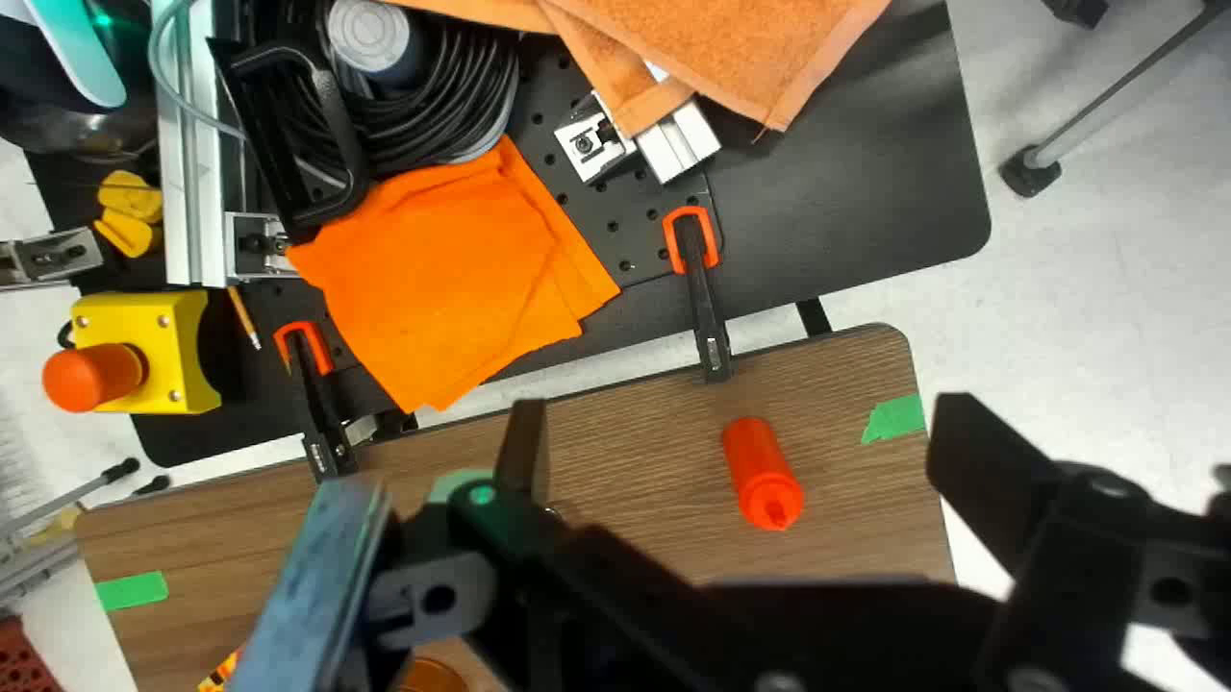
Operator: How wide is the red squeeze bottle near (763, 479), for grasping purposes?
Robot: around 1.3in
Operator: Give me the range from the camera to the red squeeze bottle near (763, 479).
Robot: around 15.1in
